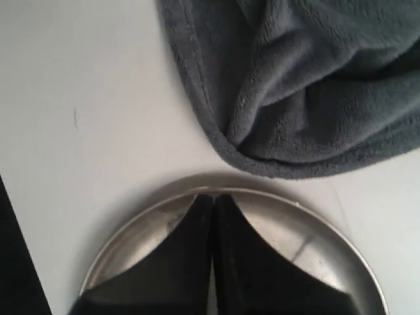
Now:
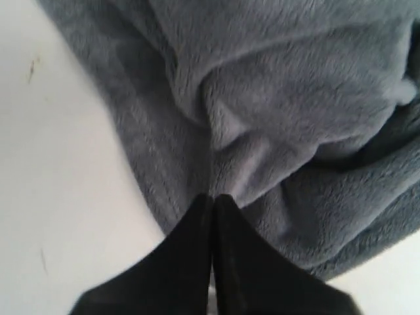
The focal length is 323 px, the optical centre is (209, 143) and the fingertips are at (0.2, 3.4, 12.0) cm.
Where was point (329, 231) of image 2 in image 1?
[344, 130]
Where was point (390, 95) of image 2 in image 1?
out of view
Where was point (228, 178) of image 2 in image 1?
[266, 70]
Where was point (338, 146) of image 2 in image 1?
[371, 56]
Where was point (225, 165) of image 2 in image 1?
[267, 57]
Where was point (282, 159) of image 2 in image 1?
[320, 61]
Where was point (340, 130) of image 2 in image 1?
[380, 38]
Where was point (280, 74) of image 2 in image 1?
out of view
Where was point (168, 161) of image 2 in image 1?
[206, 53]
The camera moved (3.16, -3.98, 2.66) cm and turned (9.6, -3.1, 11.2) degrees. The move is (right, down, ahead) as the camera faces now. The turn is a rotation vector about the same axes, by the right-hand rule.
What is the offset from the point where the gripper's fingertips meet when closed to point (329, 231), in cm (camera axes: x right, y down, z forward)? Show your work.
In image 1: (344, 130)
Lens distortion: small
Without the rotation = (344, 130) rotated by (-9.6, 3.1, -11.2) degrees = (365, 156)
Shift in y = 156 - 231 = -75 px
Pixels from centre = 156 - 143 = 13 px
Depth = (focal length * move down - pixels from centre * move ahead) / shift = (323 * (-3.98) - 13 * 2.66) / (-75) = (-1285.54 - 34.58) / (-75) = -1320.12 / (-75) = 17.6 cm
Right of the camera = (x - centre x) * depth / focal length = (329 - 209) * 17.6 / 323 = 6.5 cm
Down from the camera = (y - centre y) * depth / focal length = (231 - 143) * 17.6 / 323 = 4.8 cm
From the fingertips = (right, down, depth) - fingertips = (6.5, 4.8, 17.6) - (0.2, 3.4, 12.0) = (6.3, 1.4, 5.6) cm
Between the fingers? no
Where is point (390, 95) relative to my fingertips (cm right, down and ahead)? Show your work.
In image 1: out of view, so can't triangulate
Estimated depth ~ 14.3 cm
Right of the camera = (x - centre x) * depth / focal length = (390 - 209) * 14.3 / 323 = 8.0 cm
Down from the camera = (y - centre y) * depth / focal length = (95 - 143) * 14.3 / 323 = -2.1 cm
From the fingertips = (right, down, depth) - fingertips = (8.0, -2.1, 14.3) - (0.2, 3.4, 12.0) = (7.8, -5.5, 2.3) cm
Between the fingers? no
